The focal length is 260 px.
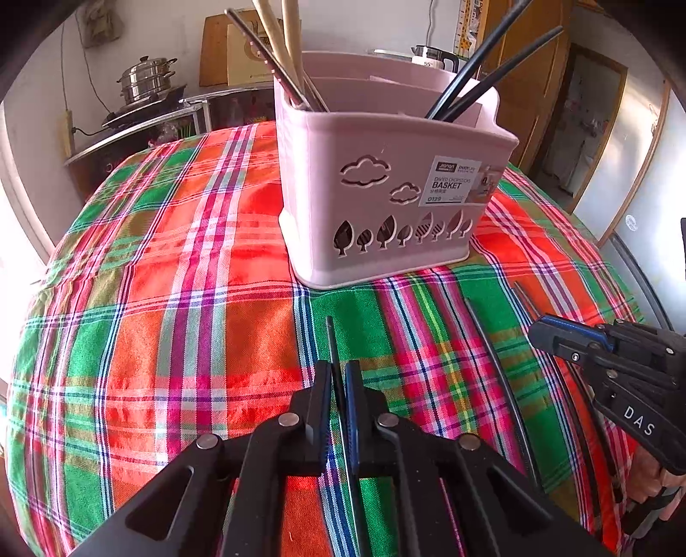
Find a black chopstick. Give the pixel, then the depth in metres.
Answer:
[330, 338], 0.141 metres

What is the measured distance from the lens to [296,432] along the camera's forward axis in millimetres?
73

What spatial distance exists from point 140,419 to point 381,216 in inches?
7.10

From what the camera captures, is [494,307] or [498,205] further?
[498,205]

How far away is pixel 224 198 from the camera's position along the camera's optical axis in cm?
22.4

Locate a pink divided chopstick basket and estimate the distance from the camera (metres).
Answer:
(386,193), 0.130 metres

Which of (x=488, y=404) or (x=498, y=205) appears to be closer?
(x=488, y=404)

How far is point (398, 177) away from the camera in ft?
0.404

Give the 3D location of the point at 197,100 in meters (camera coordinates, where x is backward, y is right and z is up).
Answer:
(-0.667, -0.536, 0.749)

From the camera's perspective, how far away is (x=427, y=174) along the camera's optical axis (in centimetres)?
12.5

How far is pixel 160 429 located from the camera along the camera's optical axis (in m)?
0.103

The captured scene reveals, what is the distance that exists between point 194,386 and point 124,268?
12.9 cm

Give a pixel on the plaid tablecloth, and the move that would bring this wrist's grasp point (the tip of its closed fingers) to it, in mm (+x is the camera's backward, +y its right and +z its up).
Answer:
(193, 300), offset (-22, -94, 34)

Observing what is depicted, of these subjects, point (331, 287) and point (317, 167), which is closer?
point (317, 167)

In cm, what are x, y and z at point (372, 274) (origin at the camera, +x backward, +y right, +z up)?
(-17.8, 2.2, 1.7)

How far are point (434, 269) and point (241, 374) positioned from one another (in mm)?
153

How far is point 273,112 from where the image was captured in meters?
1.054

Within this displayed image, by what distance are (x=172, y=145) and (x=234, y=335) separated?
16.42 inches

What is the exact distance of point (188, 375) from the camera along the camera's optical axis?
0.124 metres

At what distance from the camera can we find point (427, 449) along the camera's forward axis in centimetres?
6.4

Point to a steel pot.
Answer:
[145, 81]
